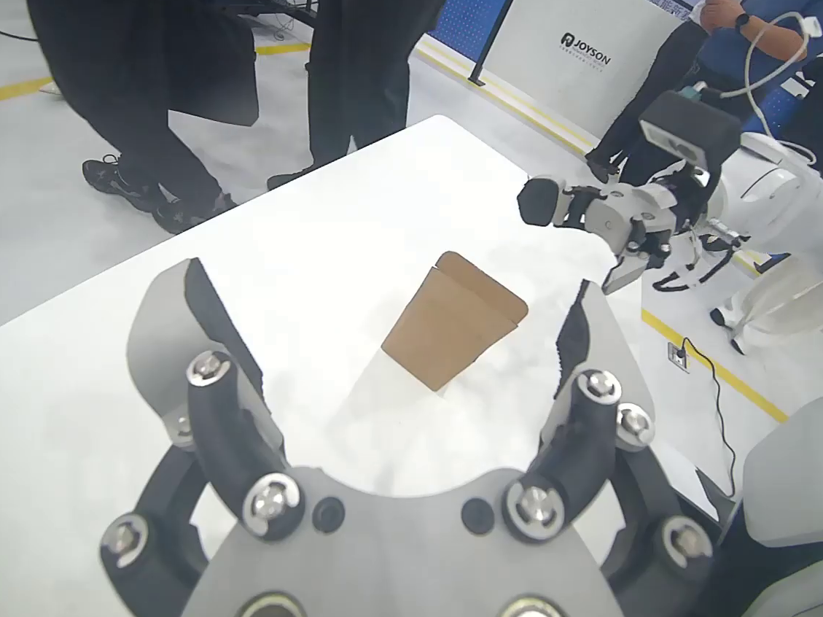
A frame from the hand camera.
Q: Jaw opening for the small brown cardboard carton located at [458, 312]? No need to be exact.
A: Approx. 78 mm
